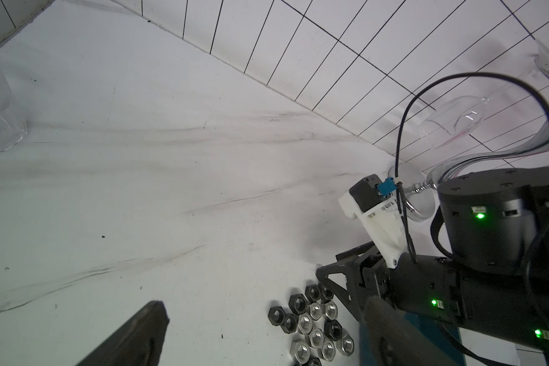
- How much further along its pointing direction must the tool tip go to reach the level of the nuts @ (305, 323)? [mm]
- I'd say 127 mm.
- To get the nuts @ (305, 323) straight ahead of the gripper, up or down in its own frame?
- It's down.
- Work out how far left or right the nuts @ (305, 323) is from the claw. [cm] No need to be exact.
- About 7 cm to the right.
